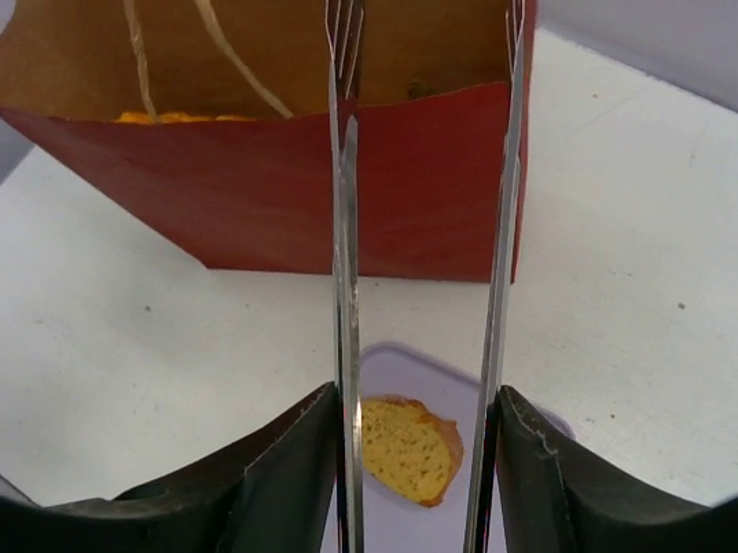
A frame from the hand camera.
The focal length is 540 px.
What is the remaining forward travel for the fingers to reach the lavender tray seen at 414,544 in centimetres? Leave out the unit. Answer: 7.5
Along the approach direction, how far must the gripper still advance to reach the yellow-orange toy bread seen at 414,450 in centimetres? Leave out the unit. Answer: 13.9
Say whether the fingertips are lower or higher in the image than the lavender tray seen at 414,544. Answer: higher
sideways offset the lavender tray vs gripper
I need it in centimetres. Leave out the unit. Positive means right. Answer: -1.7
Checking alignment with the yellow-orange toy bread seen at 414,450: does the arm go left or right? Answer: left
